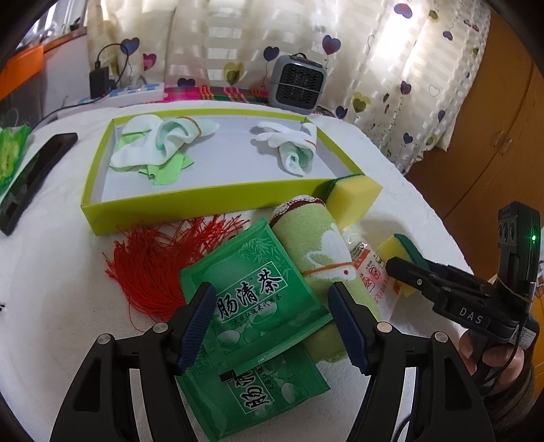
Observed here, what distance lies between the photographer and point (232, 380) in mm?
89

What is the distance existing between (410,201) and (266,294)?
32.6 cm

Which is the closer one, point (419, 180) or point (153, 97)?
point (153, 97)

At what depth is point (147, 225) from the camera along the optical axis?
5.52 inches

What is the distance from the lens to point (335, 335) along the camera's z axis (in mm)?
101

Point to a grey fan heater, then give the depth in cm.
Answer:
(296,85), 36.4 cm

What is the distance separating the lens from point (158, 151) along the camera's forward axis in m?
0.165

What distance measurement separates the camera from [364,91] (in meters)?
0.541

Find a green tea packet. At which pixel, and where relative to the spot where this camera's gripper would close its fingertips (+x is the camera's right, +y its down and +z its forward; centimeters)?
(252, 292), offset (-1.1, 0.0, -1.7)

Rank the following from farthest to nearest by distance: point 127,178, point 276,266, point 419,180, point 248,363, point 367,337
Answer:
point 419,180
point 127,178
point 276,266
point 248,363
point 367,337

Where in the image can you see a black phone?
(37, 173)

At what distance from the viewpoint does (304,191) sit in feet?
0.611

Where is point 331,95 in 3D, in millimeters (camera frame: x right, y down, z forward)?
(182, -412, 522)

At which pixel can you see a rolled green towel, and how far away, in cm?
[316, 245], 12.7 cm

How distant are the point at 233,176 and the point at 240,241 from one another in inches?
3.70

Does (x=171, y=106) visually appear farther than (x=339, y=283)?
Yes

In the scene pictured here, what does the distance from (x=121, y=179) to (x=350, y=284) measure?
8.31 inches

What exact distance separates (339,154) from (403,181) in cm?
20.2

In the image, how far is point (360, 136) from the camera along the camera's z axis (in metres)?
0.415

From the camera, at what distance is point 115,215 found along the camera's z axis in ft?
0.382

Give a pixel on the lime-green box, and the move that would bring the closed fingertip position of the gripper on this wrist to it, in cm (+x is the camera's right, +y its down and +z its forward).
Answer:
(170, 207), offset (-7.2, -5.1, 0.7)

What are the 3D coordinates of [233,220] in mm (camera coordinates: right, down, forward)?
(-32, -9, 173)

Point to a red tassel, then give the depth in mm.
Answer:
[153, 258], 129 mm
